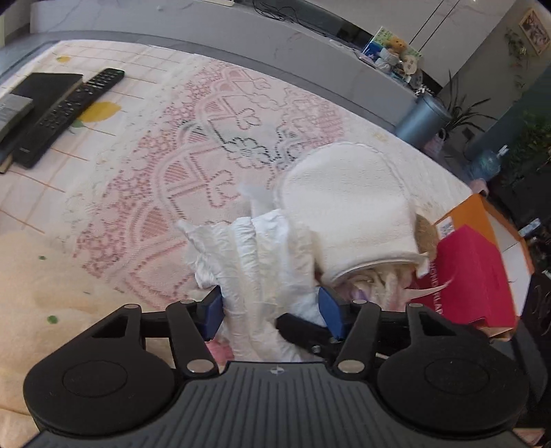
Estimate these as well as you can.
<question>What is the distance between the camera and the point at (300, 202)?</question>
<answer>Around 23.6 centimeters</answer>
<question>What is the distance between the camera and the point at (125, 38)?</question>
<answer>Around 103.9 centimeters</answer>
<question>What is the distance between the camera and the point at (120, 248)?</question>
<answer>Around 19.3 centimeters</answer>
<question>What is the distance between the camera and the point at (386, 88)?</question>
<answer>Around 139.5 centimeters</answer>
